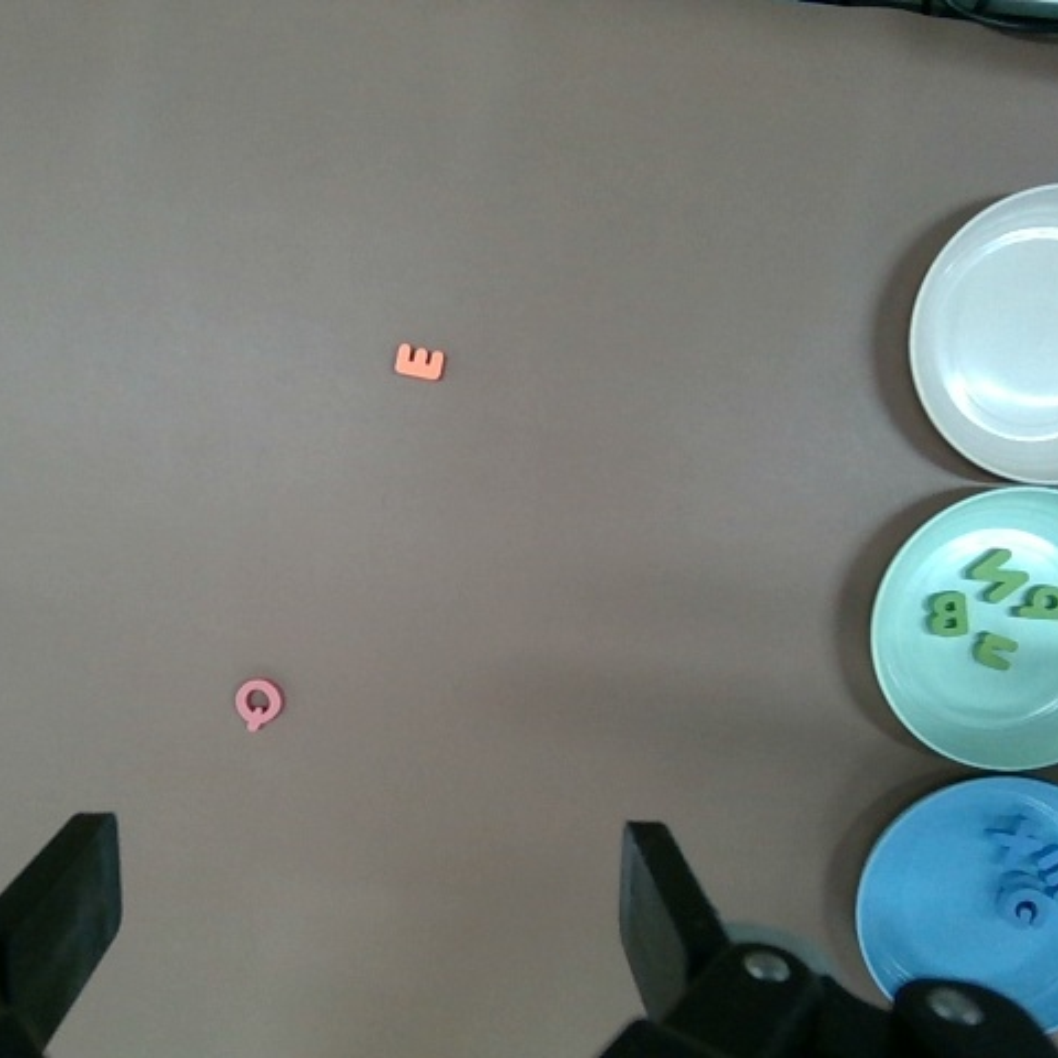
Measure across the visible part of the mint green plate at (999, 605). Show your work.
Physical size ≈ 19.5 cm
Edges: (997, 490), (997, 768)
Size in pixels = 768 - 490 = 278 px
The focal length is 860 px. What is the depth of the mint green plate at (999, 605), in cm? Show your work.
Depth = focal length · physical size / size in pixels = 860 · 19.5 / 278 = 60.3 cm
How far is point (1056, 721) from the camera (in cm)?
59.9
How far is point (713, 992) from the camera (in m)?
0.100
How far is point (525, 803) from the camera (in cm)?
62.9
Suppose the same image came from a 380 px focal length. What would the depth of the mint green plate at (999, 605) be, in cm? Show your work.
Depth = focal length · physical size / size in pixels = 380 · 19.5 / 278 = 26.7 cm
